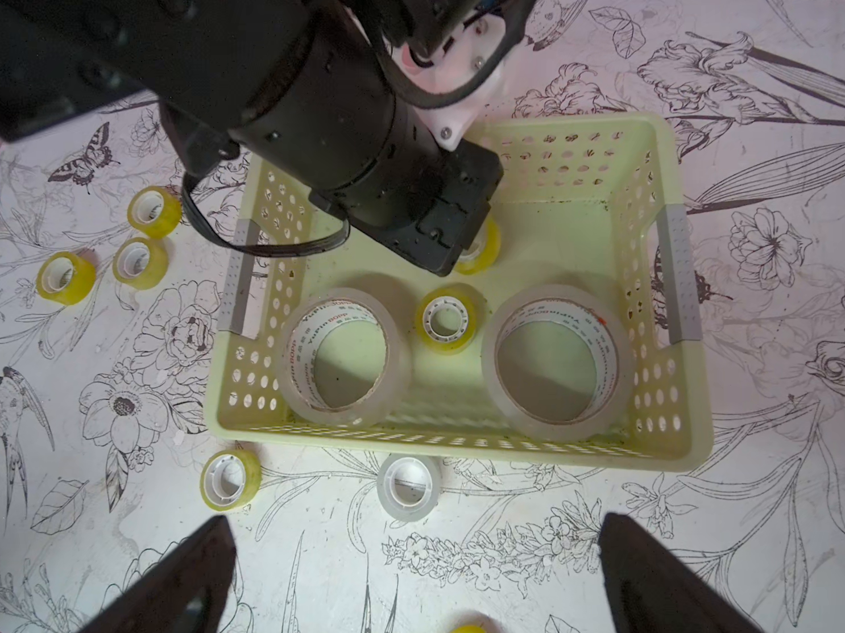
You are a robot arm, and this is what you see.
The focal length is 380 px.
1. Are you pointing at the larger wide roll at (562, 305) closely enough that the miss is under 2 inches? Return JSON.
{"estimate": false}
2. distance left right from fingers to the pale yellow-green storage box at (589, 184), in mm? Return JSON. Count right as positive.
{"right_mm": 138}
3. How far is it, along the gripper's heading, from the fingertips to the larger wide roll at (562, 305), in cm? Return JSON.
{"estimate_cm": 18.9}
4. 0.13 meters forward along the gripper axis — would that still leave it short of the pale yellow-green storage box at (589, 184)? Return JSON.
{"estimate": true}
